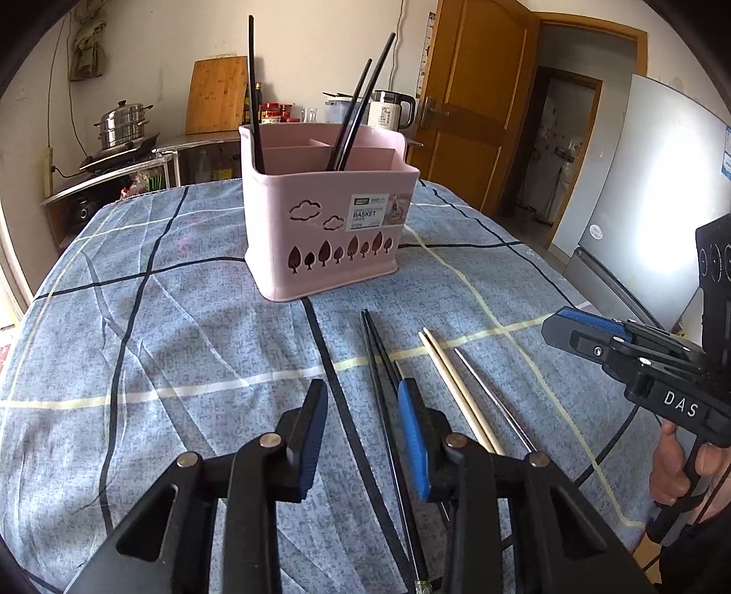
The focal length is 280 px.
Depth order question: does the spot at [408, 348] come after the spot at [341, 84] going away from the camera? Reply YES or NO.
NO.
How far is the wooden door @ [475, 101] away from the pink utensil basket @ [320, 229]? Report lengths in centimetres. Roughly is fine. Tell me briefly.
159 centimeters or so.
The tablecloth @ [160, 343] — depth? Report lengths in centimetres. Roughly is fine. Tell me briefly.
17 centimeters.
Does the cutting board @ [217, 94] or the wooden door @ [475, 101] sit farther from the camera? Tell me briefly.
The wooden door is further.
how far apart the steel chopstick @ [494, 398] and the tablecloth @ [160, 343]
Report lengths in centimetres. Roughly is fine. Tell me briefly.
~25 centimeters
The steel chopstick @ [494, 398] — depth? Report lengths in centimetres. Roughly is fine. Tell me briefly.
Roughly 18 centimeters from the viewpoint.
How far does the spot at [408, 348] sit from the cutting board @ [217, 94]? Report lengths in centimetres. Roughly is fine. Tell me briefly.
Estimated: 153 centimeters.
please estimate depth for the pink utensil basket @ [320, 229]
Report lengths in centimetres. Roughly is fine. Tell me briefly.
22 centimeters from the camera.
